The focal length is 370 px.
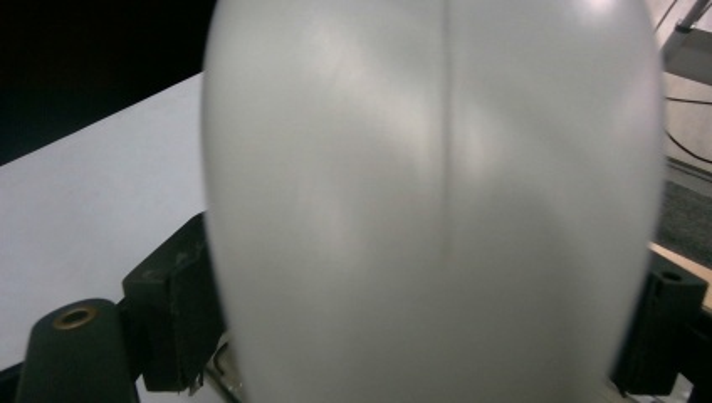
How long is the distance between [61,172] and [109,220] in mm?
79

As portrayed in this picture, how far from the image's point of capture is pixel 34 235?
260 mm

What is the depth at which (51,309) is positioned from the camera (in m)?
0.225

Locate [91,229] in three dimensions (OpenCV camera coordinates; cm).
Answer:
(-19.3, 2.1, 26.5)

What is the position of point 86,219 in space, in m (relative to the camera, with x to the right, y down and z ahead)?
(-0.201, 0.014, 0.270)

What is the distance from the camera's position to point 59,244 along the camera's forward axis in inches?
10.06

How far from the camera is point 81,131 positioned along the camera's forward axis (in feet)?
1.100

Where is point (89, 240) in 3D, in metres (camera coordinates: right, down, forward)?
(-0.189, 0.029, 0.258)

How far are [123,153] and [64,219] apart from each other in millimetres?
74

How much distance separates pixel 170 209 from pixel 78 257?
0.066 meters

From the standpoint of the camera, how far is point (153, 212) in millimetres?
276

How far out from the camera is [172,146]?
0.325 meters

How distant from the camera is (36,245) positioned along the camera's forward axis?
0.254m

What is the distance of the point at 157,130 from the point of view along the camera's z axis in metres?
0.340

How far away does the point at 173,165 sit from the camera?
1.016 feet
